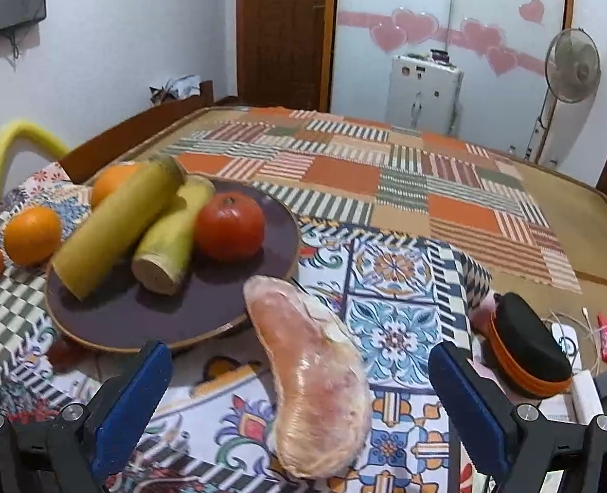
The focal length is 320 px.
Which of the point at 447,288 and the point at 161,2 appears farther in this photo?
the point at 161,2

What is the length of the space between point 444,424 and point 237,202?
0.179 m

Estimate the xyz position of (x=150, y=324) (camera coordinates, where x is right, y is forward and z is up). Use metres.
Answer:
(-0.089, 0.167, -0.045)

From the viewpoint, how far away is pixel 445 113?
1.428 m

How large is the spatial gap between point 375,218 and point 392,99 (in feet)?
3.962

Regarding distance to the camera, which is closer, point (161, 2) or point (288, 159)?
point (288, 159)

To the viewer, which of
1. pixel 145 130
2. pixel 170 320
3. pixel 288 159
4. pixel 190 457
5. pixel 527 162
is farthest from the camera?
pixel 527 162

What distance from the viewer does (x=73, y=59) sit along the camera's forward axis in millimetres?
1012

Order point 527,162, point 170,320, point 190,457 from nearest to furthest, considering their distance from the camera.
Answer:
point 190,457
point 170,320
point 527,162

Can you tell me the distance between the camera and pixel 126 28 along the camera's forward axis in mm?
1259

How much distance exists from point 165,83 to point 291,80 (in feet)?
3.581

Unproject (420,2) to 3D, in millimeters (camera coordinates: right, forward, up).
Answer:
(695, 1387, 1463)

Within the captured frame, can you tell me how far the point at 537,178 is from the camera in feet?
3.086

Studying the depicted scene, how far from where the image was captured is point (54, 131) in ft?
3.453

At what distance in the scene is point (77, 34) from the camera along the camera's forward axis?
3.152 ft

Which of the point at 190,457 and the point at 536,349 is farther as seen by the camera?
the point at 536,349

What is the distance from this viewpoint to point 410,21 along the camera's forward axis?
1487 mm

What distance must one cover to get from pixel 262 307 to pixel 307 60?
2.644 metres

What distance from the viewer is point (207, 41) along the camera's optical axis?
6.810ft

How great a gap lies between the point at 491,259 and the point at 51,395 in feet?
2.186

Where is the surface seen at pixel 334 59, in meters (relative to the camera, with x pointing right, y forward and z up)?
(0.200, 1.775, 1.191)

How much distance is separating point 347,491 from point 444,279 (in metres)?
0.166

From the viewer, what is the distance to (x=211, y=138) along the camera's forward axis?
0.965 metres
